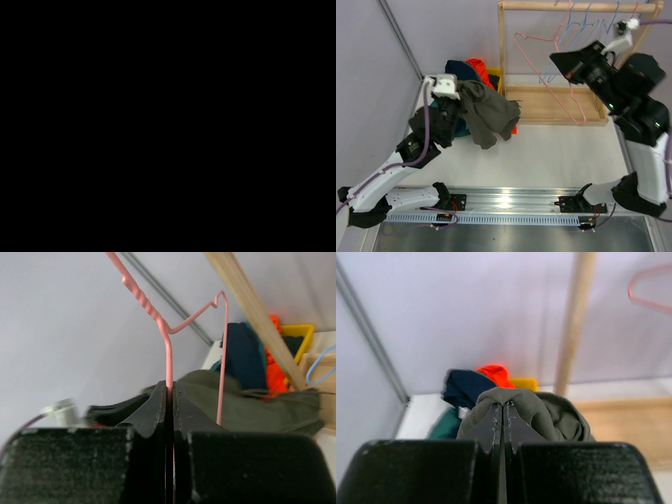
1. How far away does the yellow bin at pixel (299, 336) sit from the point where this was shot?
745 millimeters
2. Find the distance between the surface at (236, 271) and the camera.
376 millimeters
3. Is it the surface at (287, 299) or the surface at (275, 336) that's closer to the camera?
The surface at (275, 336)
